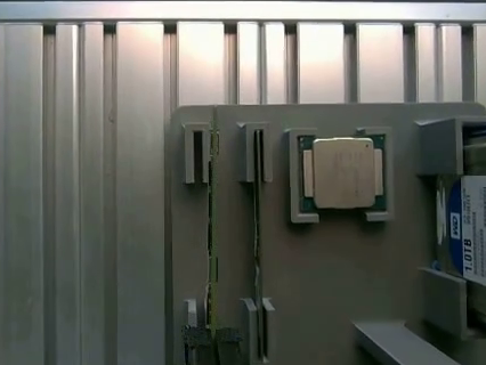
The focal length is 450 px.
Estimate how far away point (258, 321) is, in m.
0.268
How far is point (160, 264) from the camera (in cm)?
29.0
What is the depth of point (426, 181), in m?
0.290
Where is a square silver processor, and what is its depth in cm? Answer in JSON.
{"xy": [343, 162], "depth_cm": 27.5}
